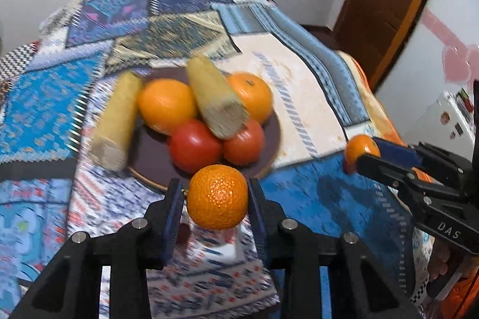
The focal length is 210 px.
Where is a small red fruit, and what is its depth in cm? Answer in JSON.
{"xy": [193, 147], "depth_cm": 17.2}
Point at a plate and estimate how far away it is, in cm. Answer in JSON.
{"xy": [150, 163], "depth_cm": 19.3}
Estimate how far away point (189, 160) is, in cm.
17.3
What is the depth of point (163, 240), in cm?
7.1
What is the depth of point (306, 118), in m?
0.268
